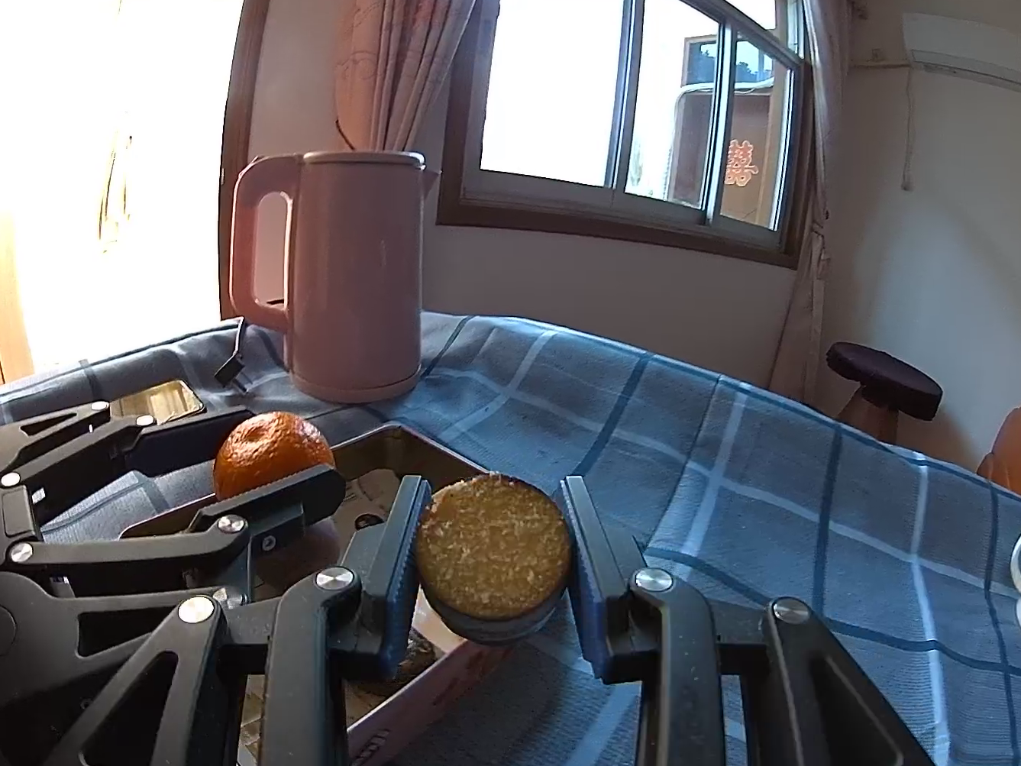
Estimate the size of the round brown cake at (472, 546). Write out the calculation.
True span ≈ 3.2 cm
Opposite edges: (415, 546), (570, 546)
Span in pixels = 570 - 415 = 155 px
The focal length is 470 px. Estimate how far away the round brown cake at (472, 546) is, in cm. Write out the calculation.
Depth = focal length * true span / span in pixels = 470 * 3.2 / 155 = 9.7 cm
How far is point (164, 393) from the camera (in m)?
0.364
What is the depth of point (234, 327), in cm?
48.3
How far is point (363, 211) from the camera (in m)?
0.377
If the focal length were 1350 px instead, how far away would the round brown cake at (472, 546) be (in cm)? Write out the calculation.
Depth = focal length * true span / span in pixels = 1350 * 3.2 / 155 = 27.9 cm
